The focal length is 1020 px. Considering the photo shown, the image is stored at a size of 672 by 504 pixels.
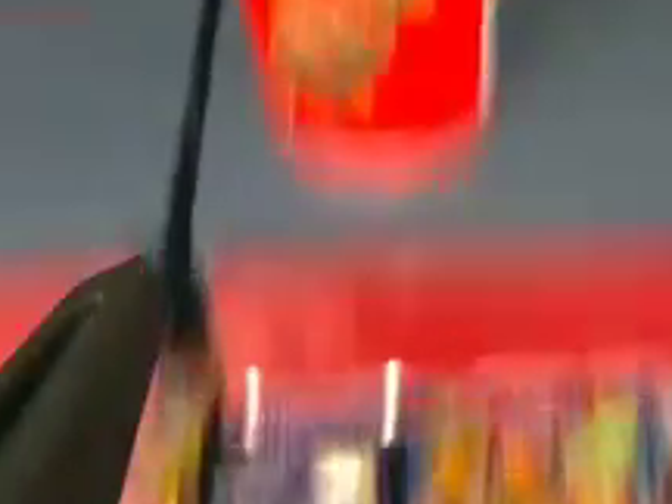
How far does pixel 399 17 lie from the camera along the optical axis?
238mm

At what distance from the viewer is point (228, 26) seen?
1.055 feet

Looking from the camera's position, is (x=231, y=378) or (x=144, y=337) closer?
(x=144, y=337)

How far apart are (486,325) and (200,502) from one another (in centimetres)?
43.4

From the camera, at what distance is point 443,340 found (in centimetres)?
25.4

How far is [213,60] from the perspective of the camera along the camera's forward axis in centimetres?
31.2

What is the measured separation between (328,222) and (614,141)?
3.14 inches

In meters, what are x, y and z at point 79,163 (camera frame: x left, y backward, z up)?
(0.066, -0.286, 0.022)

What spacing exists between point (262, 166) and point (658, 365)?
11.5cm

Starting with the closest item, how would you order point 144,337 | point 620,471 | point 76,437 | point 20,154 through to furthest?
point 76,437 < point 144,337 < point 20,154 < point 620,471

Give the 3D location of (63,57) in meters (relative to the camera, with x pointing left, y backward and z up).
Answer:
(0.077, -0.318, 0.055)

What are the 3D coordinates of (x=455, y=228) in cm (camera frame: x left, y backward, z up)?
(-3.0, -25.3, 0.5)

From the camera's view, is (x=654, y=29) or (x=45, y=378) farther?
(x=654, y=29)

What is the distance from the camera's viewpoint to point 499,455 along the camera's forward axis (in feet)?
2.035

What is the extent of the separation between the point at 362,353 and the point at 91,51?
0.422 ft

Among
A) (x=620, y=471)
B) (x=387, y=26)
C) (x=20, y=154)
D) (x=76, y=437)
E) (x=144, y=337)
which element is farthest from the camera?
(x=620, y=471)

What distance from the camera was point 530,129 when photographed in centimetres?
27.6

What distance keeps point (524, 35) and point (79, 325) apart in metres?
0.218

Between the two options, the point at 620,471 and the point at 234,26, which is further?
the point at 620,471

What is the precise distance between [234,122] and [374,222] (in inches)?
2.19

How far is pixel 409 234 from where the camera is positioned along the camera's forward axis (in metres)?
0.254

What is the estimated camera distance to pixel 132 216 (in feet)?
0.885

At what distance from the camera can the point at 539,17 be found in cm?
30.9
